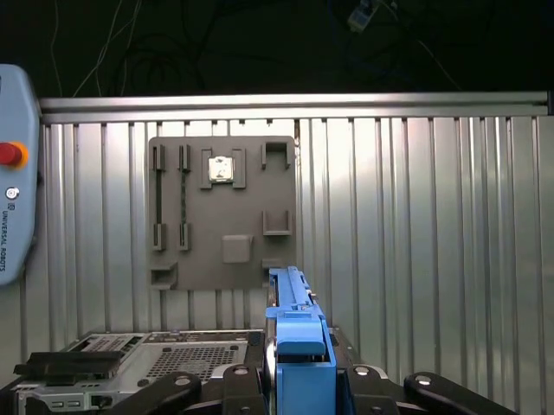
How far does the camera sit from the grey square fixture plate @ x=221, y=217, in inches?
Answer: 19.0 in
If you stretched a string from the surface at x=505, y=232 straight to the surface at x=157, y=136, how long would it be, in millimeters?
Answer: 528 mm
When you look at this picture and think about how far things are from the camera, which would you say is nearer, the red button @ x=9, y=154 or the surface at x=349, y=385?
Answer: The surface at x=349, y=385
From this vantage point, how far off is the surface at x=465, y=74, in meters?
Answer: 1.346 m
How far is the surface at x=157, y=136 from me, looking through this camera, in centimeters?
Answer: 49.1 cm
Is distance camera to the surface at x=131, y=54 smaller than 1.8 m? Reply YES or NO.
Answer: YES
